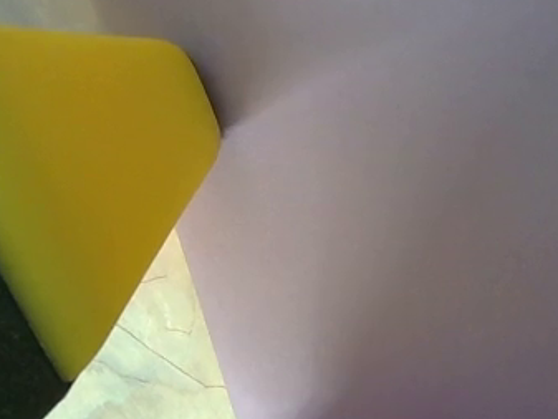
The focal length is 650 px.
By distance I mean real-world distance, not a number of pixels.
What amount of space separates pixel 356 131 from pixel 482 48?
0.02 m

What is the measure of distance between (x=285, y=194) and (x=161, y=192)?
0.02 metres

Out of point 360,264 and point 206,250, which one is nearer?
point 360,264

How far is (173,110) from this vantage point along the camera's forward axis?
0.08 m

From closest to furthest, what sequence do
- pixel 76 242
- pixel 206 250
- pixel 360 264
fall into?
pixel 76 242 < pixel 360 264 < pixel 206 250

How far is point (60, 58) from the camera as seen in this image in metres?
0.07

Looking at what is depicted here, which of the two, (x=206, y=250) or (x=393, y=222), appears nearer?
(x=393, y=222)

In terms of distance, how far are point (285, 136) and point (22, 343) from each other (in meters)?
0.04

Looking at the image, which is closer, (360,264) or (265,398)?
(360,264)

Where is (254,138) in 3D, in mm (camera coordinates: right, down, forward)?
(-3, -9, 87)

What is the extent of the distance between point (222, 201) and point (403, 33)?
1.55 inches

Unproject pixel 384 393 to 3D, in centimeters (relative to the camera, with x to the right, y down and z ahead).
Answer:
(1.5, 2.6, 9.1)

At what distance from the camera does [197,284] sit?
11.0 cm

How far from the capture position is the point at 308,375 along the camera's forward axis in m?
0.10

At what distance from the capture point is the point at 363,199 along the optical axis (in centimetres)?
7.9

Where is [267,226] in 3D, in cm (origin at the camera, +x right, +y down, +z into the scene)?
(-0.2, 0.2, 9.2)

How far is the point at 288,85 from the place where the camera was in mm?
79

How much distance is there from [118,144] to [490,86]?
0.04 metres

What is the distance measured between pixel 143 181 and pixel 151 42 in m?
0.02

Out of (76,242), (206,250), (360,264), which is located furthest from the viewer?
(206,250)

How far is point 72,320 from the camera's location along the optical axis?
0.06 meters

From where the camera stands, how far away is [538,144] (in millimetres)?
63

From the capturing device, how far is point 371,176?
7.7 centimetres
